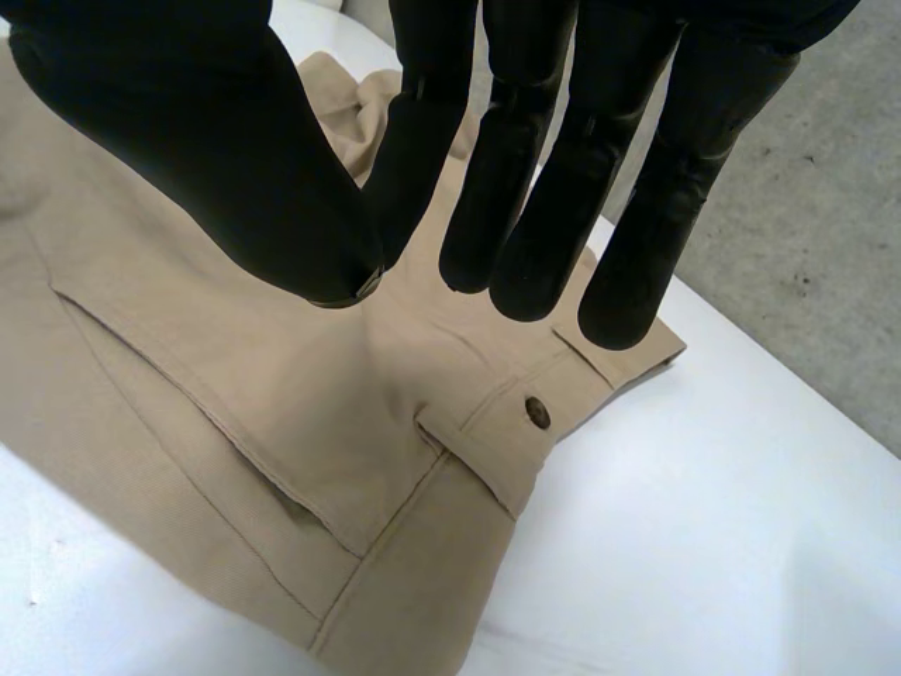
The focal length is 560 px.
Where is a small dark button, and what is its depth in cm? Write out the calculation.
Position in the image: (535, 411)
Opposite edges: (529, 396), (545, 428)
Size in pixels = √((545 − 529)² + (428 − 396)²) = 36 px
Real size ≈ 2.1 cm
Distance = focal length × real size / size in pixels = 560 × 2.1 / 36 = 32.7 cm
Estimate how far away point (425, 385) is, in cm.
28.7
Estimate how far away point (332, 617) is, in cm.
18.6
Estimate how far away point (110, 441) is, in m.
0.20
